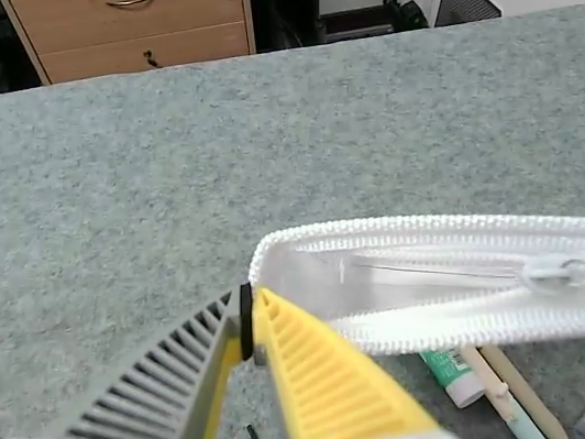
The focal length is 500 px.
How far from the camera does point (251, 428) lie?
11.08 inches

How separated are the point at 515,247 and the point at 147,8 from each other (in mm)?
1224

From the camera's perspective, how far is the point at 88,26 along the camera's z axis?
119.7 centimetres

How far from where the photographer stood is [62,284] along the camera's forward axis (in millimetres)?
351

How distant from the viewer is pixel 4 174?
0.426 metres

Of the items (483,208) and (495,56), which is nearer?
(483,208)

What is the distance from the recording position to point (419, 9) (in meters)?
1.613

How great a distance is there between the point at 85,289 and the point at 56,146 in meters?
0.166

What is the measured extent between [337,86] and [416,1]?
4.344 ft

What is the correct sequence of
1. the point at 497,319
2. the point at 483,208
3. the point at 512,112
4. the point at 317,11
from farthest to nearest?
the point at 317,11 > the point at 512,112 > the point at 483,208 > the point at 497,319

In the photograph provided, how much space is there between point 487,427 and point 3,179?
1.349 ft

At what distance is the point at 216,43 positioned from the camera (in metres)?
1.259

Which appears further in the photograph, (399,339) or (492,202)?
(492,202)

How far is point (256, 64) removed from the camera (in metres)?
0.512

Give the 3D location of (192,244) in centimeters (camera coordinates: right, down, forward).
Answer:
(-7.4, 1.9, 36.9)

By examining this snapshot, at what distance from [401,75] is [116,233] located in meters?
0.305

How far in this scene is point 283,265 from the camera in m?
0.151

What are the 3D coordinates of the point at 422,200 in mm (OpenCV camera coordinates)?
(100, -14, 385)

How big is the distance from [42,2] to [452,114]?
1.089m

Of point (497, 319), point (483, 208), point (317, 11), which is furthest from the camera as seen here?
point (317, 11)

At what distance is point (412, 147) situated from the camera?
1.389 ft

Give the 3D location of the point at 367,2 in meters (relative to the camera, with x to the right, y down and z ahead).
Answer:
(0.252, -0.724, 1.680)
